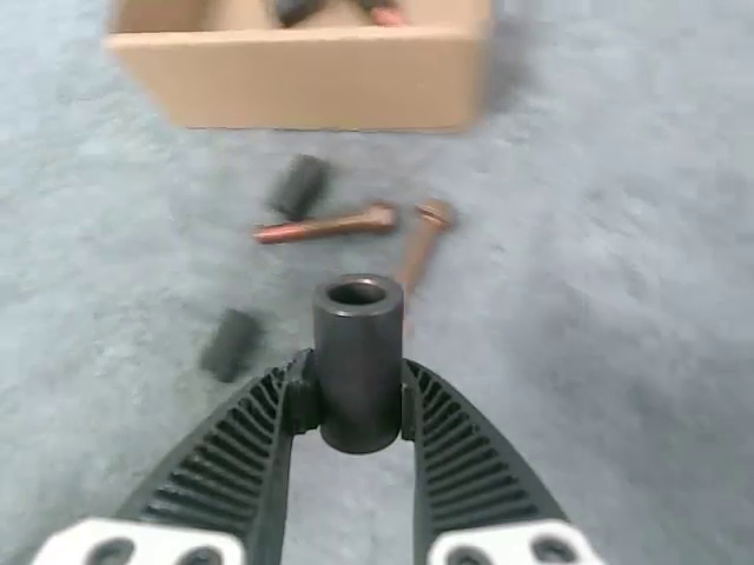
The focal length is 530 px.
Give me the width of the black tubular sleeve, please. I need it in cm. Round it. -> Around 2 centimeters across.
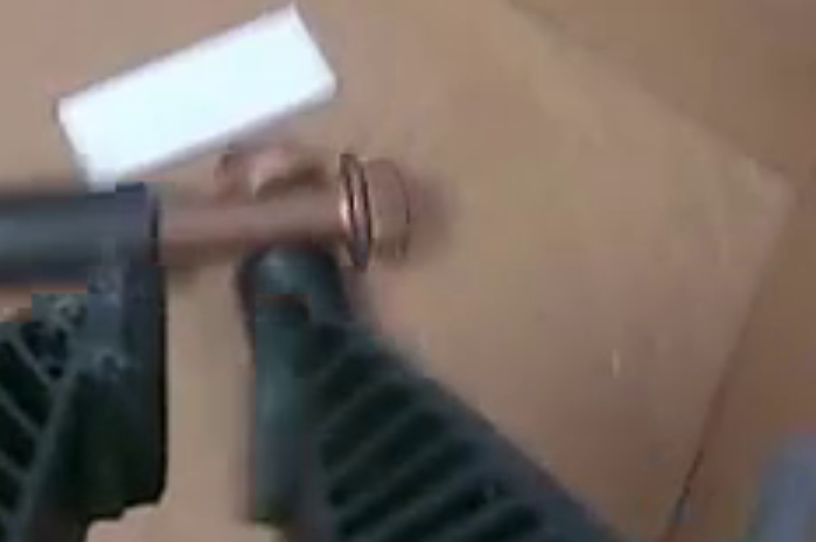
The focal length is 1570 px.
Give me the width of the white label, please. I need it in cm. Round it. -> Around 2 centimeters across.
